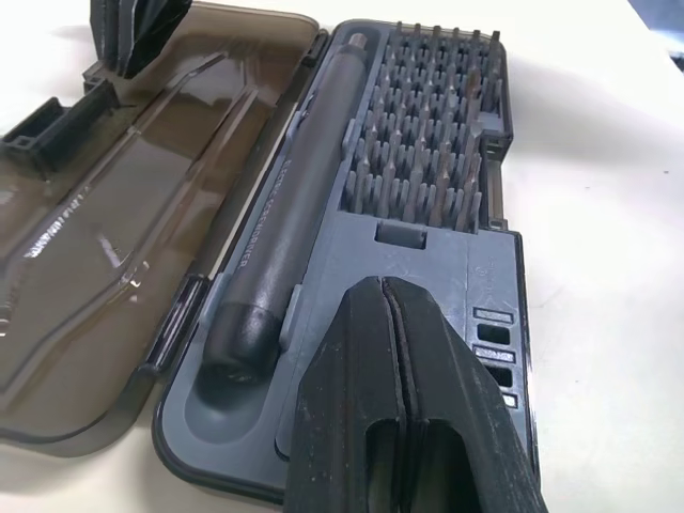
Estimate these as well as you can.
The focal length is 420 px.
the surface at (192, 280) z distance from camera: 10.1cm
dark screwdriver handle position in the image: (289, 219)
